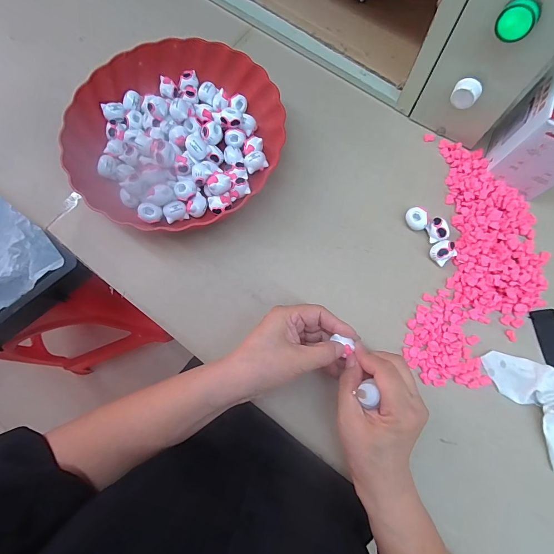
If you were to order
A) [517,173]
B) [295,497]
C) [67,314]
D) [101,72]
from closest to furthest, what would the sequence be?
[295,497]
[517,173]
[101,72]
[67,314]

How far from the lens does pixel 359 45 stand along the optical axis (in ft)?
1.342

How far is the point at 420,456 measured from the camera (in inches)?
11.75

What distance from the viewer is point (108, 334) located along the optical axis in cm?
123.1

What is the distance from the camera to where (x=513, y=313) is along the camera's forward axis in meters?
0.328

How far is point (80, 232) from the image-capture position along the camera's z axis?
13.95 inches

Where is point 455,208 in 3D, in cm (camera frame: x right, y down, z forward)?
(20.8, -7.9, 35.9)

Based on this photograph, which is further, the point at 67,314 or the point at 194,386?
the point at 67,314

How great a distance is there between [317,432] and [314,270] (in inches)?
6.63

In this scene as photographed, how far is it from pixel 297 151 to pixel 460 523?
423 mm

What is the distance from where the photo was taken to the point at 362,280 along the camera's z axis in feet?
1.137

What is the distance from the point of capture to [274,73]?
0.403 meters

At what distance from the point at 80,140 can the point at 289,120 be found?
0.811 feet

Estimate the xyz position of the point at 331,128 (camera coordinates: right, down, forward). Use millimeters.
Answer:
(68, -188, 390)

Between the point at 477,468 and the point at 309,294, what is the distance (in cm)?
23.3

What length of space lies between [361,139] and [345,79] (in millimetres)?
83

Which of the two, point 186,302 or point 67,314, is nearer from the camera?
point 186,302

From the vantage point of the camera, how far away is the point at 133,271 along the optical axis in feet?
1.126

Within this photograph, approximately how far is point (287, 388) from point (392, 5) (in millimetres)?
515

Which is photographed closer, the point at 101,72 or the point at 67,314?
the point at 101,72

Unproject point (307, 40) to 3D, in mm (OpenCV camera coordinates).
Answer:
(42, -320, 418)

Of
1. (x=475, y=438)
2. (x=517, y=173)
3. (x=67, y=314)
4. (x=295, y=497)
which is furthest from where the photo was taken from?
(x=67, y=314)

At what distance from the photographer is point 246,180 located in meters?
0.354
